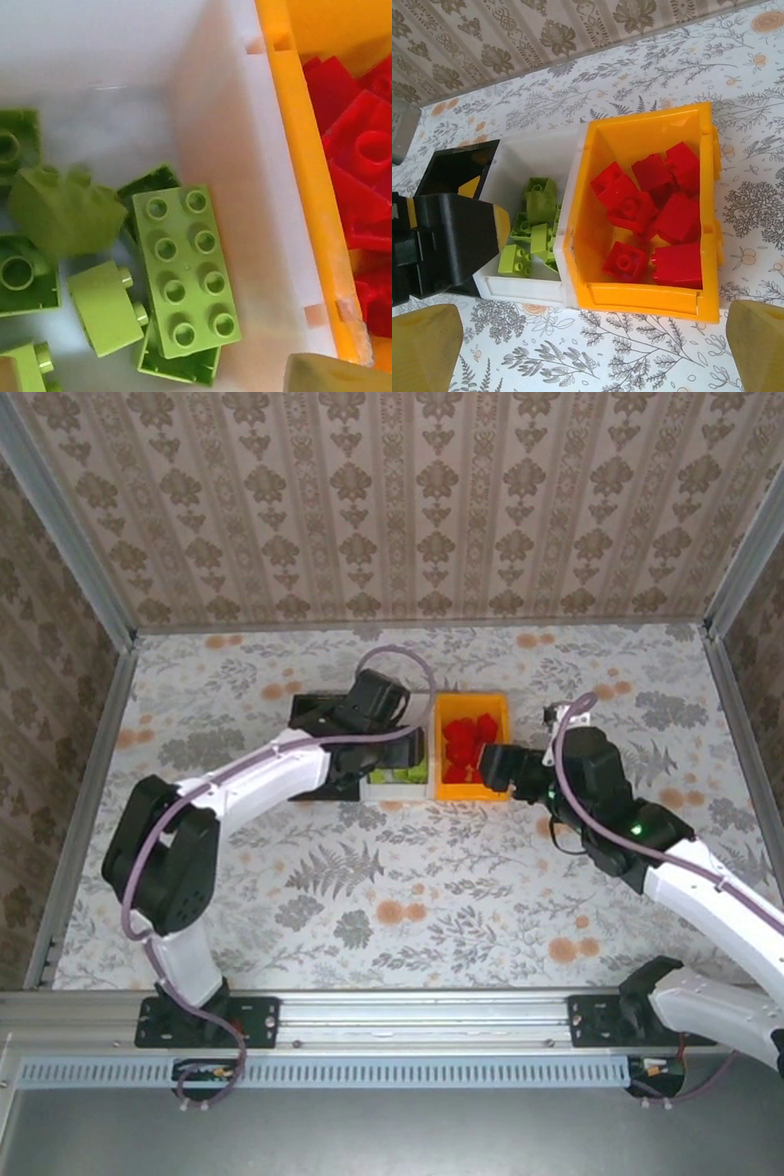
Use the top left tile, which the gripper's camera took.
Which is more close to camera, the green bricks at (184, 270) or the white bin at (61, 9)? the white bin
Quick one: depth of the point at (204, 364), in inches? I'd estimate 6.8 in.
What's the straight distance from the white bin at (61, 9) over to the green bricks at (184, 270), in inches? That's roughly 4.0 in.
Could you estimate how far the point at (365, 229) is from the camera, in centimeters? 17.1 cm.
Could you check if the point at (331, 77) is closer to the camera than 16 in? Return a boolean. true
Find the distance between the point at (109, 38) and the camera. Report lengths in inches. It's about 6.6 in away.
